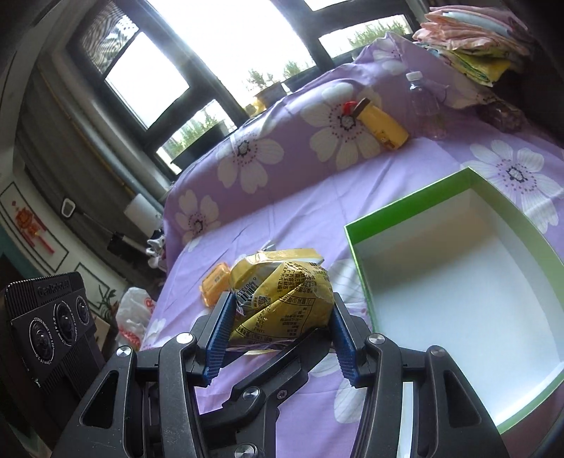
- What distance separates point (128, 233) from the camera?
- 1267mm
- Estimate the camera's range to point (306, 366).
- 89mm
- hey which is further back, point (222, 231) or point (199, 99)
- point (199, 99)
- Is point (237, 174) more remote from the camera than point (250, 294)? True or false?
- true
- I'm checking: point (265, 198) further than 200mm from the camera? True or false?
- true
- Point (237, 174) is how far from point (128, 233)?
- 1163mm
